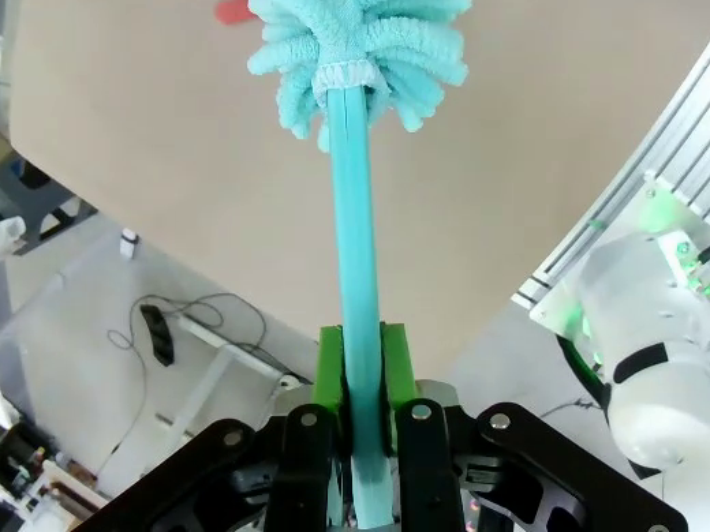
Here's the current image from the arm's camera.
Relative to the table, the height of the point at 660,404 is 106 mm.
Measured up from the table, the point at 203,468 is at 333 mm.
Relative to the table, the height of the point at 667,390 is 94 mm.
